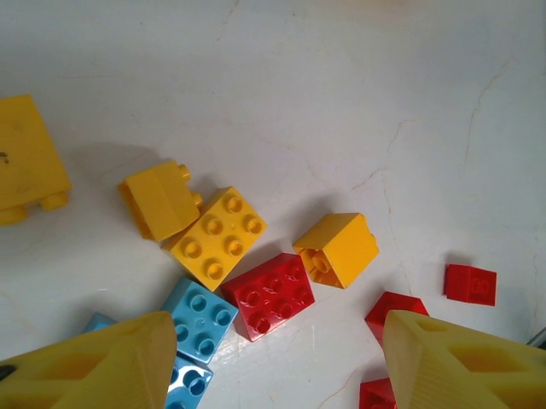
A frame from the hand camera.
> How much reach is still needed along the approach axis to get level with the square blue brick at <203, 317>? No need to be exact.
Roughly 58 mm ahead of the tips.
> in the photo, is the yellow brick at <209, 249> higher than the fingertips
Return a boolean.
True.
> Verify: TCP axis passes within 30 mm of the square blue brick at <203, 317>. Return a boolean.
False
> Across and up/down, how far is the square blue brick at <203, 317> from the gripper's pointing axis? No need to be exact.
It's 37 mm left and 53 mm down in the gripper's frame.
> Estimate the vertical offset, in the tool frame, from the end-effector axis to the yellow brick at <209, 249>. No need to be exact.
For the arm to point straight at the yellow brick at <209, 249>, its up/down shift in the end effector's frame is 24 mm down.
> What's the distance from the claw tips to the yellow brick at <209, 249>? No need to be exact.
I'd put it at 87 mm.
